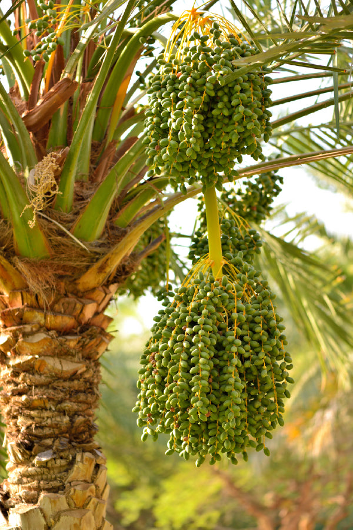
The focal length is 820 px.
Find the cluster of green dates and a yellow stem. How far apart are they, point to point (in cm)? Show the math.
Cluster of green dates: pixel (215, 367), depth ≈ 200.0 cm
Yellow stem: pixel (214, 231), depth ≈ 215.9 cm
Difference in the image plane ≈ 34.0 cm
Depth difference = 215.9 − 200.0 = 15.9 cm
Distance = √(difference in the image plane² + depth difference²) = √(34.0² + 15.9²) = 37.5 cm
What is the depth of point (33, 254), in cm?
238.2
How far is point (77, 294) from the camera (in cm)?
245.8
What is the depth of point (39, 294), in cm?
238.8
